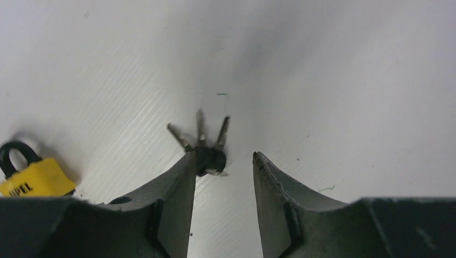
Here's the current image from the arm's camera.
How far apart sideways are the gripper tips and the padlock at (x=42, y=180), and in what direction? Answer: Left by 14.6 centimetres.
Please report the left/right offset of the black shackle at (x=16, y=145) from the gripper. Answer: Left by 17.3 centimetres.
Distance the end effector must still advance to draw even with the black shackle at (x=16, y=145)? Answer: 2.9 centimetres.
